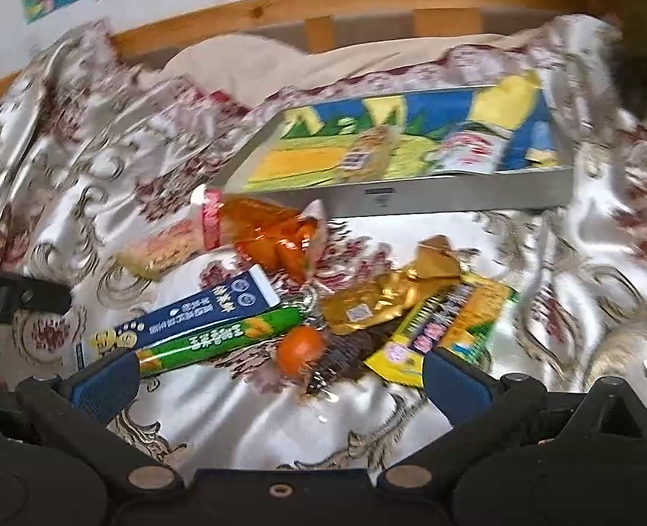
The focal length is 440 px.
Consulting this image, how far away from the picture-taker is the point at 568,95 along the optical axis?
431 mm

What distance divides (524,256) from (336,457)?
0.199 meters

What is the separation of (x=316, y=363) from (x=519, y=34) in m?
0.619

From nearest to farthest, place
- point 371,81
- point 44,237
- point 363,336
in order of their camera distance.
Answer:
point 363,336 → point 44,237 → point 371,81

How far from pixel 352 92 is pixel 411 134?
0.149 metres

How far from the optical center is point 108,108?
2.057 ft

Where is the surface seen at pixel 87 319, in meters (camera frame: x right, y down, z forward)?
(-0.196, 0.049, 0.327)

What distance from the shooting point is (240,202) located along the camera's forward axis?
1.090 feet

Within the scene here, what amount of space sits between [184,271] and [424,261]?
195 mm

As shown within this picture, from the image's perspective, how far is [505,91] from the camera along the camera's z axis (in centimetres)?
48.6

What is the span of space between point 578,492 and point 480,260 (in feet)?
0.891

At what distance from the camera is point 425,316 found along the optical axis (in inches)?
10.46

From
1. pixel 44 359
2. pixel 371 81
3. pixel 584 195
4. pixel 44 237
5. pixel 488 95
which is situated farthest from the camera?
pixel 371 81

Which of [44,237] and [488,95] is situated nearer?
[44,237]

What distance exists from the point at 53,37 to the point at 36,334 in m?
0.903

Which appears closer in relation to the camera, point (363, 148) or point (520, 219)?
point (520, 219)

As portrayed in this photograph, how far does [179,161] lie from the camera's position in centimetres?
60.8

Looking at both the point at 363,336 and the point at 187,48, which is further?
the point at 187,48

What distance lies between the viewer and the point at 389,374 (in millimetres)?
241

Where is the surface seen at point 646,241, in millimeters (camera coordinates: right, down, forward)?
(248, -13, 268)

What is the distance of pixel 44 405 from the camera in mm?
69

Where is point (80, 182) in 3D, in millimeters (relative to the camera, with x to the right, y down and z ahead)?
(-285, -94, 455)

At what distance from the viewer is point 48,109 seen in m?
0.568
